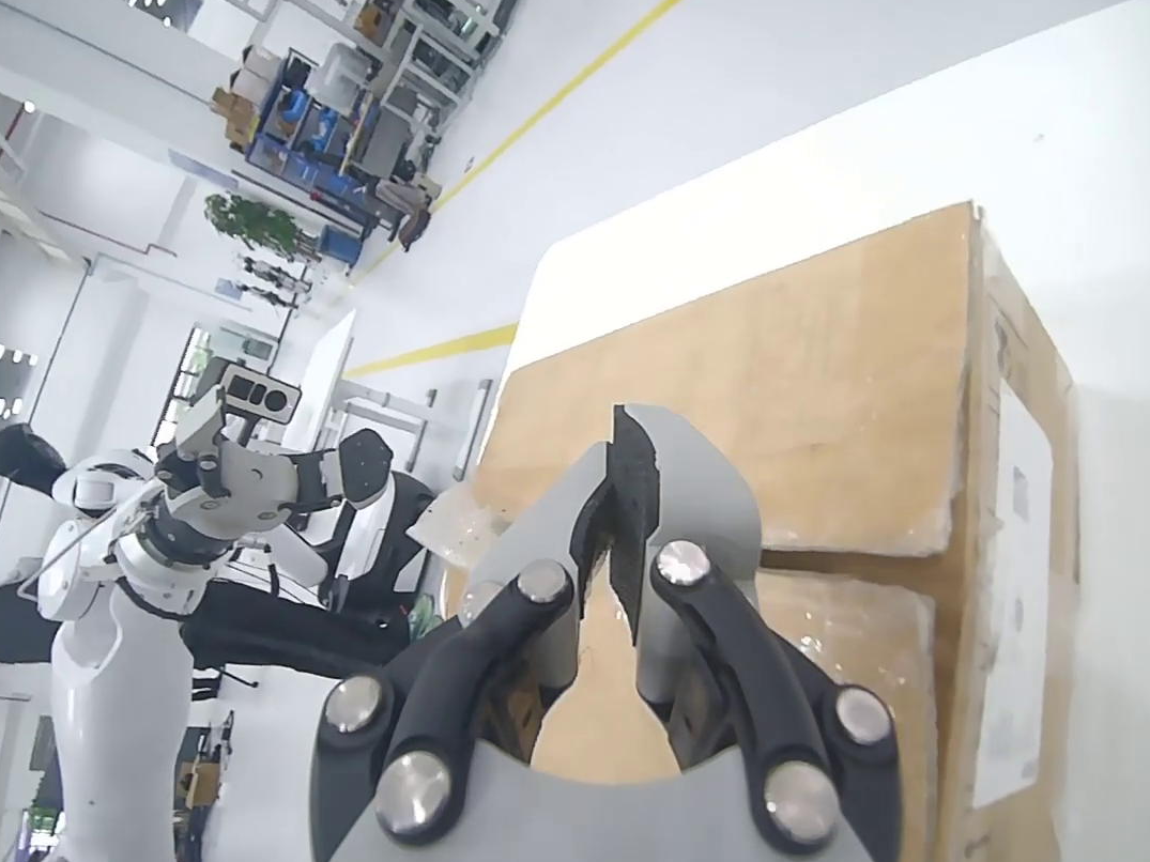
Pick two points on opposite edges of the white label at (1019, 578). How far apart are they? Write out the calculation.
Physical size ≈ 12.9 cm
Edge pixels: (1005, 797), (1031, 414)
Size in the image = √((1031 − 1005)² + (797 − 414)²) = 384 px
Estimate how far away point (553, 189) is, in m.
2.427
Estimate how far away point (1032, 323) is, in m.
0.194
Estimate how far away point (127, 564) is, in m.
0.358
